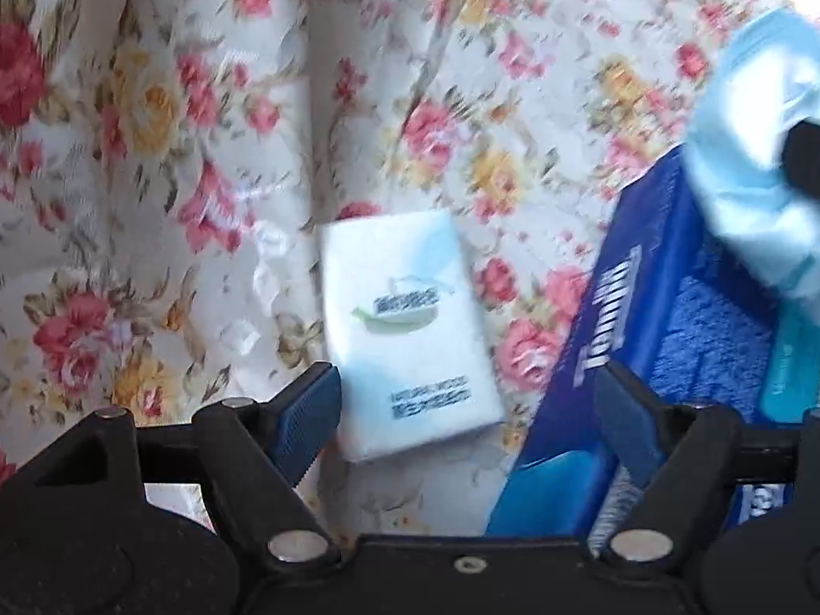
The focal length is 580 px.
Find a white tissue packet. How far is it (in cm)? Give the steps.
Position in the image: (404, 334)
Endpoints: (368, 217), (426, 443)
Size in the image = √((426 − 368)² + (443 − 217)²) = 233 px
Actual size ≈ 7.1 cm
Distance from the camera = focal length × actual size ÷ size in the image = 580 × 7.1 ÷ 233 = 17.7 cm
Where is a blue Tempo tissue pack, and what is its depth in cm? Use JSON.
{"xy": [672, 305], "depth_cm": 17.0}
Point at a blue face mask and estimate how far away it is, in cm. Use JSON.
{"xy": [781, 73], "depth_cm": 14.0}
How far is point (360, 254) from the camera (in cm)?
17.4
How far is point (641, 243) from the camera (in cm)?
19.3
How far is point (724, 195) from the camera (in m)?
0.139
